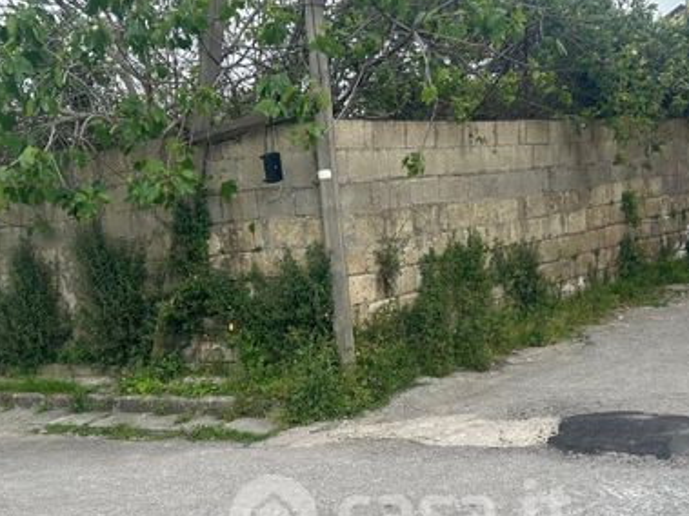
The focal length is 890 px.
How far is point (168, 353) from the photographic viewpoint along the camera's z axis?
794 cm

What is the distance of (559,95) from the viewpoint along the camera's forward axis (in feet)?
31.3

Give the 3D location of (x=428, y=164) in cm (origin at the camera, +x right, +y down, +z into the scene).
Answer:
(76, -84, 807)

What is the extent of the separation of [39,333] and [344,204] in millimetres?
3602

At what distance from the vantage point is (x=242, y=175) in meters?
7.56

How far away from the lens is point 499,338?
8123 mm

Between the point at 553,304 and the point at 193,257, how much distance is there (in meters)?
3.79

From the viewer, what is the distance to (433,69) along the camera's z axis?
8180 mm

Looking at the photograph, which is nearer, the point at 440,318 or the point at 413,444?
the point at 413,444

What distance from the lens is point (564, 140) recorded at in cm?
968

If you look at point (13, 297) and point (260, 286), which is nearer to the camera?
point (260, 286)

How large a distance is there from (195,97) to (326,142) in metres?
1.09

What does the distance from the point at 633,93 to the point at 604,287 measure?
2198mm

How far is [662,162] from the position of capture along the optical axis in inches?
440

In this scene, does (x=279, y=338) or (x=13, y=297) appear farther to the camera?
(x=13, y=297)

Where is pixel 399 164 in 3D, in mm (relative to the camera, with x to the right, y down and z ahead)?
(474, -807, 7735)

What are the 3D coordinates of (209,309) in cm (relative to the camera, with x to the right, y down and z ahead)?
(-114, 45, 770)

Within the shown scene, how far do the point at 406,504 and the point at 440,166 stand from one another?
13.7 feet

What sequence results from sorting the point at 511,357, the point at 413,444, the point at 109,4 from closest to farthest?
the point at 413,444 → the point at 109,4 → the point at 511,357

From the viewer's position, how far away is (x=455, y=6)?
25.1 feet

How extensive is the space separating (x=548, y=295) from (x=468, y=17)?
10.3ft

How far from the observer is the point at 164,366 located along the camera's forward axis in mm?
7835

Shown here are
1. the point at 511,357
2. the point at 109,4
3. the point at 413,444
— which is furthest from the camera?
the point at 511,357
